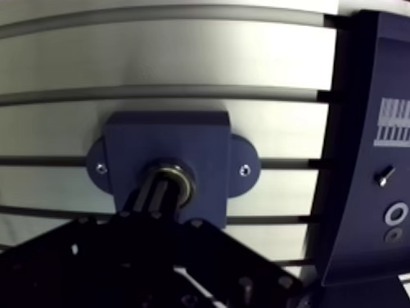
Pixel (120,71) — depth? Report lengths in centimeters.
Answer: 18.7 cm or so.
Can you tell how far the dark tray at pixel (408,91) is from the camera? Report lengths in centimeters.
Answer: I'd say 18.1 cm.
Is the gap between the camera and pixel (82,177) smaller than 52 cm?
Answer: yep
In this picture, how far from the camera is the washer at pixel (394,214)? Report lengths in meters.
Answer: About 0.227 m from the camera.
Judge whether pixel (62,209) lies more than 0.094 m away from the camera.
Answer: yep
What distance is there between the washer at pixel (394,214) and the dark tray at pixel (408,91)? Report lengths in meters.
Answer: The distance is about 0.107 m.
